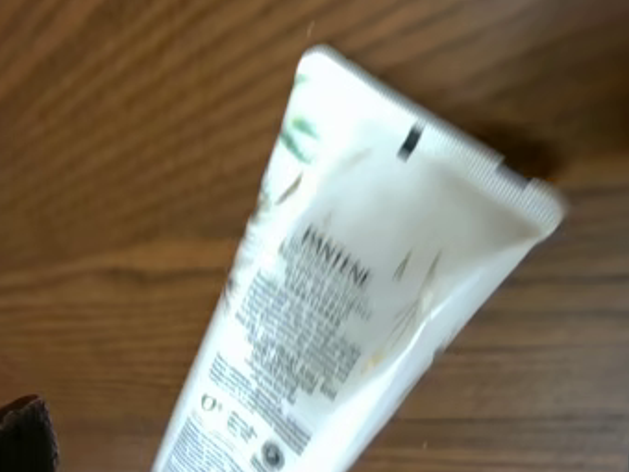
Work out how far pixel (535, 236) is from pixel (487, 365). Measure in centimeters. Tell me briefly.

The estimated distance from pixel (487, 365) to pixel (535, 236) is 5.0 cm.

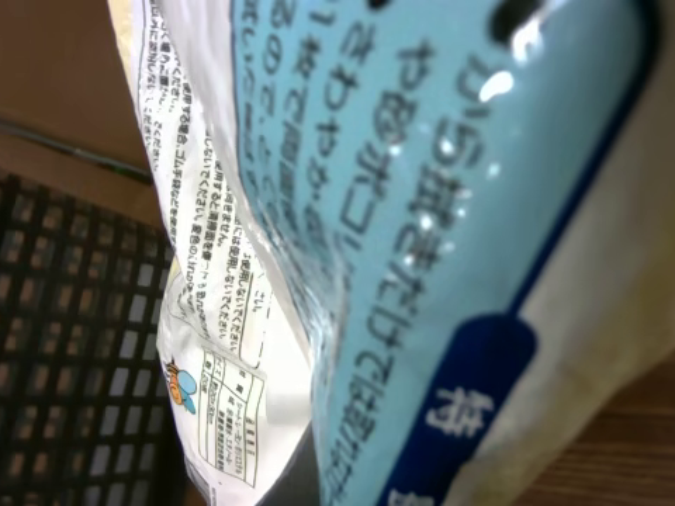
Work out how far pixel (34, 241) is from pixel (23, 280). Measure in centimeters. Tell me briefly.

The estimated distance from pixel (23, 280) to pixel (34, 241) is 3.4 cm.

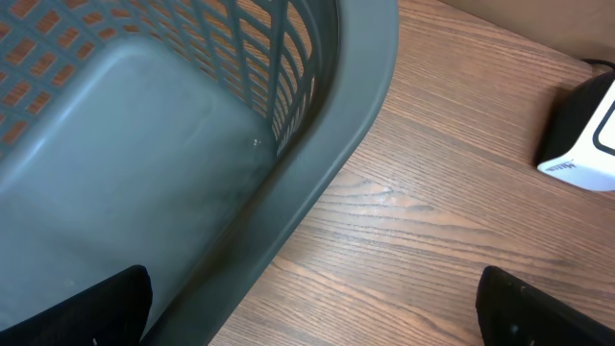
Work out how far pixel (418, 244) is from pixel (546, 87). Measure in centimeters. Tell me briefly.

The estimated distance from pixel (546, 87) to pixel (418, 244) is 27.0 cm.

